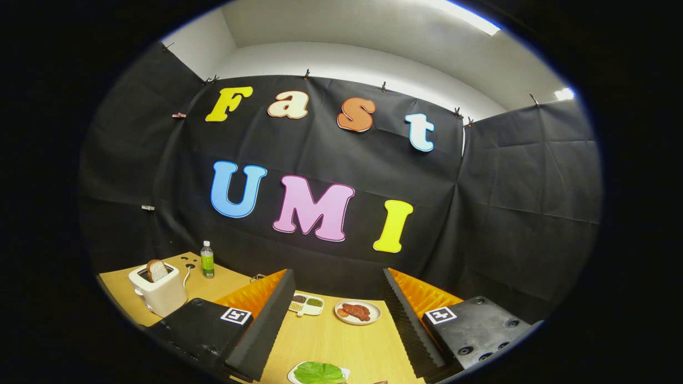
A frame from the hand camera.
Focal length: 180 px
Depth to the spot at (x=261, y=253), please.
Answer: 80.1 centimetres.
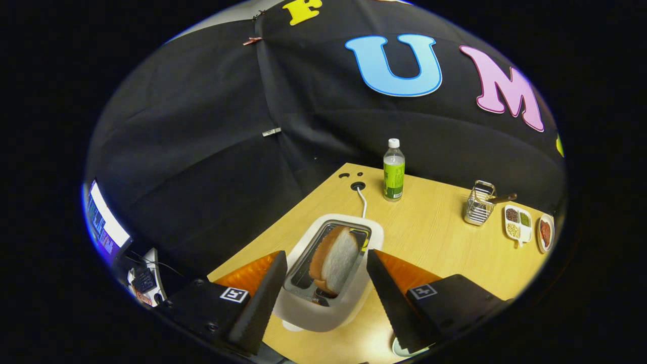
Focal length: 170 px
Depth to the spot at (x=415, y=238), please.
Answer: 36.0 centimetres.
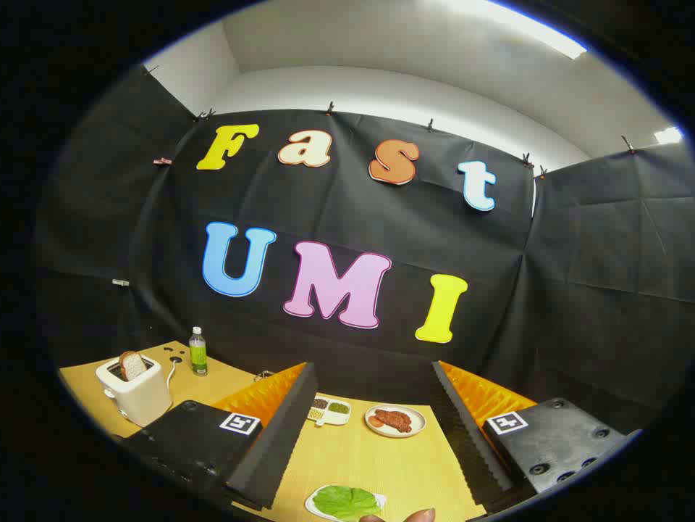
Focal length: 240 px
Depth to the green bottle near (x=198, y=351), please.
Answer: 65.4 centimetres.
